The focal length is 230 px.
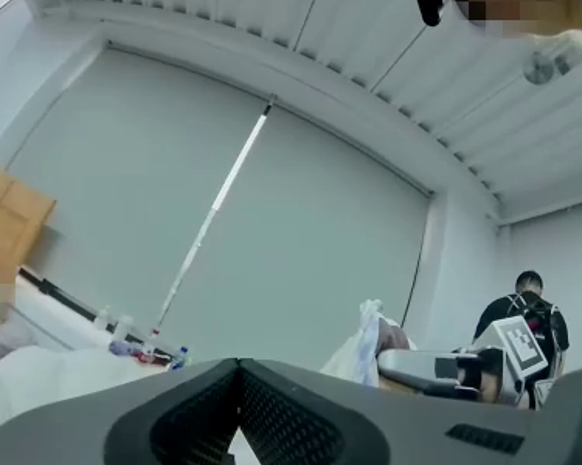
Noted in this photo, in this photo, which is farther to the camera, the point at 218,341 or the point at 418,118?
the point at 418,118

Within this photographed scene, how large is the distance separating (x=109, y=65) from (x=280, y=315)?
287.6 cm

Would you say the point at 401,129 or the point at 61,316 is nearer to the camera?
the point at 61,316

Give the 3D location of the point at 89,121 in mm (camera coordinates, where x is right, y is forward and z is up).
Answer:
(-1677, 1458, 1019)

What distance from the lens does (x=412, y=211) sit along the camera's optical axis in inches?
94.44

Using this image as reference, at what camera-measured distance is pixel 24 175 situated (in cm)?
114.7

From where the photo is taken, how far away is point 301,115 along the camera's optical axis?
2181mm

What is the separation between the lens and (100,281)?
1.258 metres

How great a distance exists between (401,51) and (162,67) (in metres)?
2.159

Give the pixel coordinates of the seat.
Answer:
(25, 388)

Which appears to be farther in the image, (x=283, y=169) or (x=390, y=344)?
(x=283, y=169)

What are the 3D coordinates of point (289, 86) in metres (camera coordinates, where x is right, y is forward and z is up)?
(0.035, 2.017, 1.350)

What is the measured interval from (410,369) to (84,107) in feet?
8.619

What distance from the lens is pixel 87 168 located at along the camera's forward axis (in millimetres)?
1384

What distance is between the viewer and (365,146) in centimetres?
235.7

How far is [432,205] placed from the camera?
2.506 metres

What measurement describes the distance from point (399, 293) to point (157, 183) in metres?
2.269

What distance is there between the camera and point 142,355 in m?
1.073
